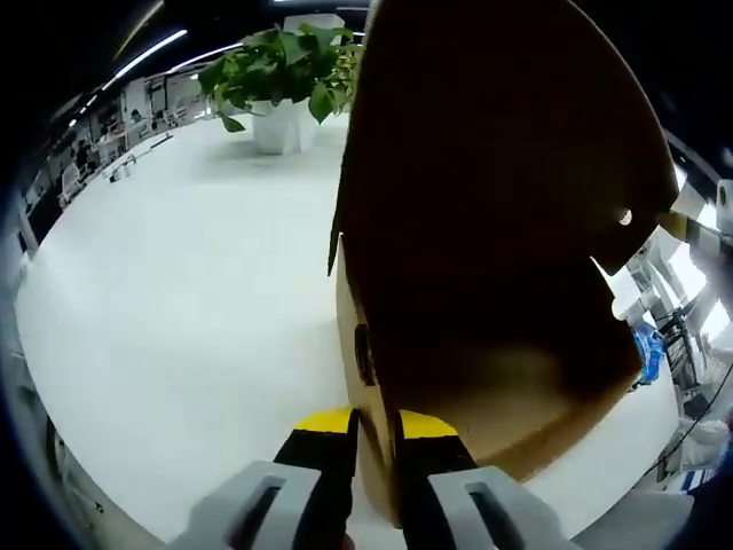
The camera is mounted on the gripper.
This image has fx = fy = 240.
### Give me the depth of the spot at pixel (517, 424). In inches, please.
6 inches

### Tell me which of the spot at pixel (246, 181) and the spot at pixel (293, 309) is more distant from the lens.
The spot at pixel (246, 181)

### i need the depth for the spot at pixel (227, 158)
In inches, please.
15 inches

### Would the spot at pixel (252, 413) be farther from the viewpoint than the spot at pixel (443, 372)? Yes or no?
No

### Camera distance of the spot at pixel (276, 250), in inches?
10 inches

